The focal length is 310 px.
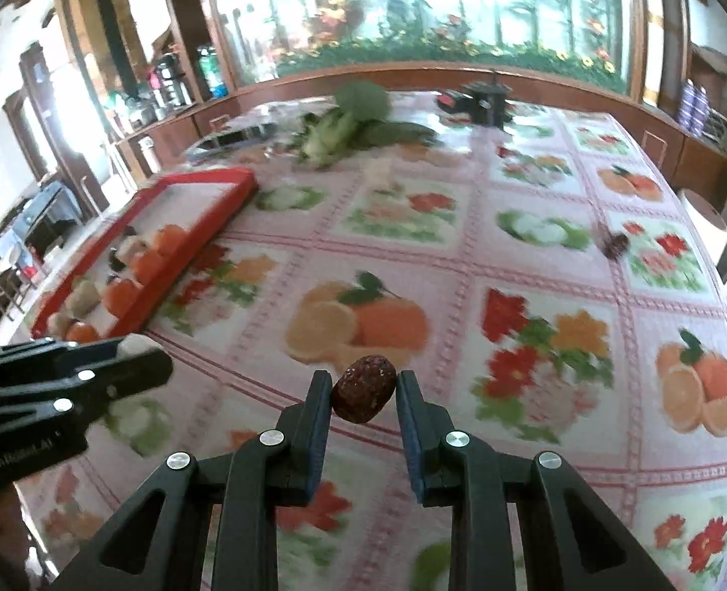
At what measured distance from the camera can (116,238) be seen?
318mm

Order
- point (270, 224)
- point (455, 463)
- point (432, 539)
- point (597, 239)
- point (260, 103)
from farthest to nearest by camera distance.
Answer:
point (260, 103)
point (270, 224)
point (597, 239)
point (432, 539)
point (455, 463)

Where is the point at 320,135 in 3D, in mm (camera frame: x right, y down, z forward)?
(-50, -186, 323)

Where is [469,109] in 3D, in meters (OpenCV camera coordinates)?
(0.159, -0.277, 0.383)

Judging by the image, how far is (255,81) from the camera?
1.162 metres

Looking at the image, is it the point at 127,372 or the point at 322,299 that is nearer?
the point at 127,372

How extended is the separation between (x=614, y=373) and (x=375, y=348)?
0.484ft

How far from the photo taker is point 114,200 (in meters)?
2.585

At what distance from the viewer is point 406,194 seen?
27.5 cm

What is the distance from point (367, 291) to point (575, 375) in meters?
0.142

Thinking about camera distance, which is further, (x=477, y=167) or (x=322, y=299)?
(x=477, y=167)

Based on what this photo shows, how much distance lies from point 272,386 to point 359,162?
26.3cm

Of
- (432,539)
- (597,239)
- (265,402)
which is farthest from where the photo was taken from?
(597,239)

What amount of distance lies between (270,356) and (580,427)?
7.26 inches

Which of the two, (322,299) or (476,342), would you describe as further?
(322,299)

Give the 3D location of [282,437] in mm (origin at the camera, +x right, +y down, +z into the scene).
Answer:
(-22, 38, 75)

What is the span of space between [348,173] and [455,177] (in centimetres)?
11.2

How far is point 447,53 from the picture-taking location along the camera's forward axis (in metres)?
0.890

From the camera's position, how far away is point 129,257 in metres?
0.255

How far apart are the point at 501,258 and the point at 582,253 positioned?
2.87 inches

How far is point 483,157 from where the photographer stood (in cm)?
31.0

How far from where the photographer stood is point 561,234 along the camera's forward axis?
21.3cm

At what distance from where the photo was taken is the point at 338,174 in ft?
1.037
